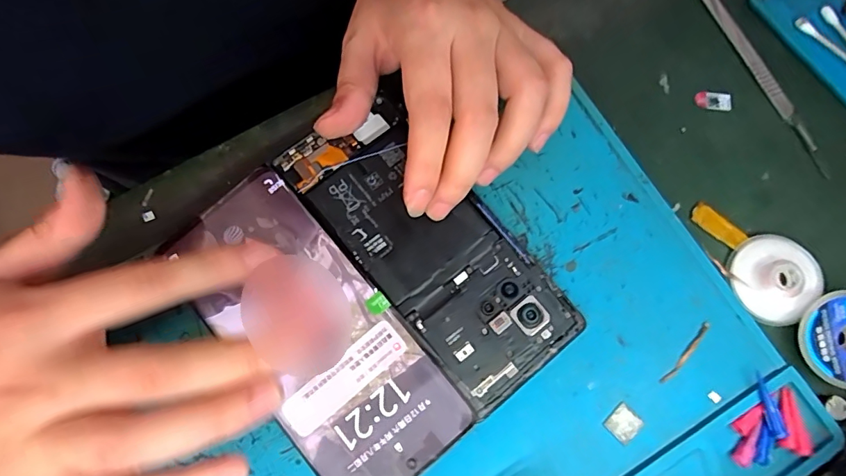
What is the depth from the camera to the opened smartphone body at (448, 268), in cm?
23.2
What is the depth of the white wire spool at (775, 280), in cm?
23.2
